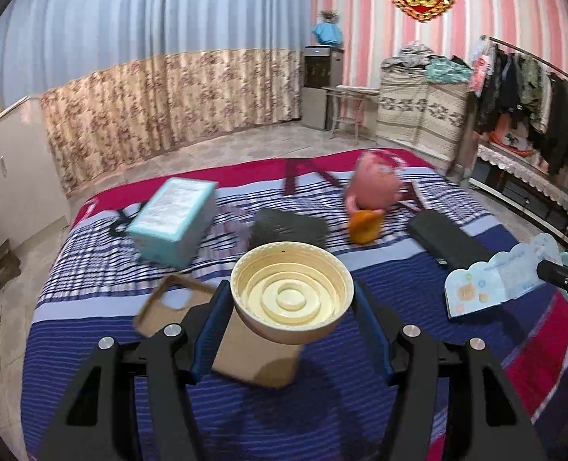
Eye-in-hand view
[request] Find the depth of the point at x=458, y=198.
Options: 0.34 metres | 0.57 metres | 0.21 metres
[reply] 0.34 metres
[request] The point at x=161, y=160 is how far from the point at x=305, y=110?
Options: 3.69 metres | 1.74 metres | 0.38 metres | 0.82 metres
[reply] 1.74 metres
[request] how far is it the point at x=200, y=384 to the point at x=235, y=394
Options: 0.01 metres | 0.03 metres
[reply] 0.03 metres
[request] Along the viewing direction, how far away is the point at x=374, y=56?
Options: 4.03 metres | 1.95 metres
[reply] 1.95 metres
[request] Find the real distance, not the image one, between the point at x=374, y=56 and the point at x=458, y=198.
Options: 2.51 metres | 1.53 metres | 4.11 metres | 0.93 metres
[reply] 2.51 metres
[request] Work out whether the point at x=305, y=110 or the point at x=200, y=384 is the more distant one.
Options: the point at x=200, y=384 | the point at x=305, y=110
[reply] the point at x=305, y=110
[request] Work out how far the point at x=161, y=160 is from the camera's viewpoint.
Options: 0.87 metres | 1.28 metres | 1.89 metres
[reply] 1.89 metres
